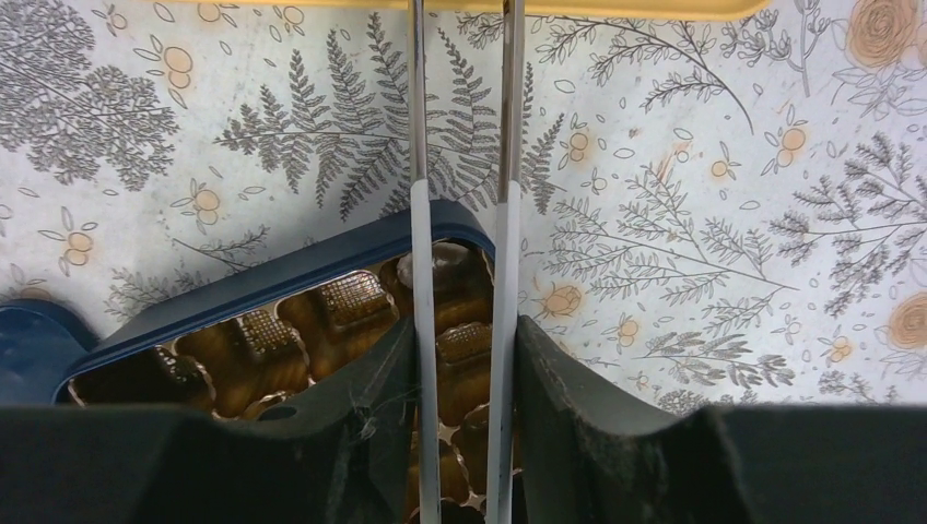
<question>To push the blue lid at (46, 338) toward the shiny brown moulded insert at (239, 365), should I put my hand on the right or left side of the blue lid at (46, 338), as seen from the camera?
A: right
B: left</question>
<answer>B</answer>
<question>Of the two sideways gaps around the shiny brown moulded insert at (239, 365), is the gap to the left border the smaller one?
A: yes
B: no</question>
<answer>A</answer>
